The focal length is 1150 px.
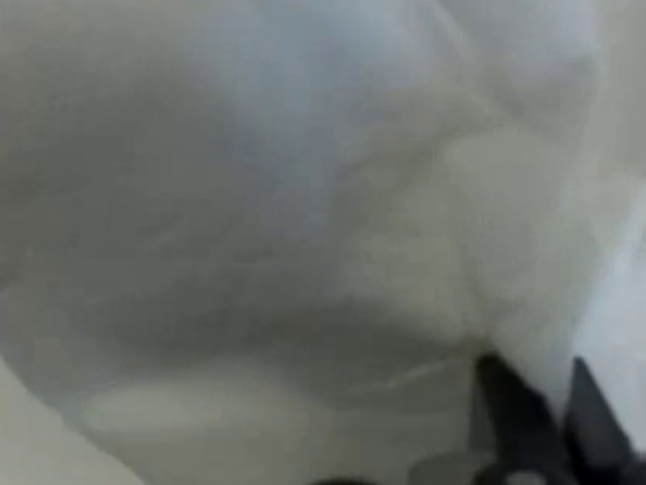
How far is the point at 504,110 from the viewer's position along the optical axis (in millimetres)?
159

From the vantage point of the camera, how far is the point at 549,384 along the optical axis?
0.497ft

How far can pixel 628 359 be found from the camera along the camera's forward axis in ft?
0.517

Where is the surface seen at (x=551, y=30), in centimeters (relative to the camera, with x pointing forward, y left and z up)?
(15.5, -3.0, 2.8)

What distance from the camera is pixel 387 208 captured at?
0.161 meters

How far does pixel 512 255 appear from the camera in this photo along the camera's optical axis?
6.14 inches

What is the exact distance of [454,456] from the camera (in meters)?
0.163

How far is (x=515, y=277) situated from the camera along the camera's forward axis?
0.155 m

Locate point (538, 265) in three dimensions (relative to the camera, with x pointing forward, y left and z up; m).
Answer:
(0.154, -0.029, -0.003)

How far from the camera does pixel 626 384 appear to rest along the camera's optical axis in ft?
0.519

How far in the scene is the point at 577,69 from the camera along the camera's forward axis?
0.156m
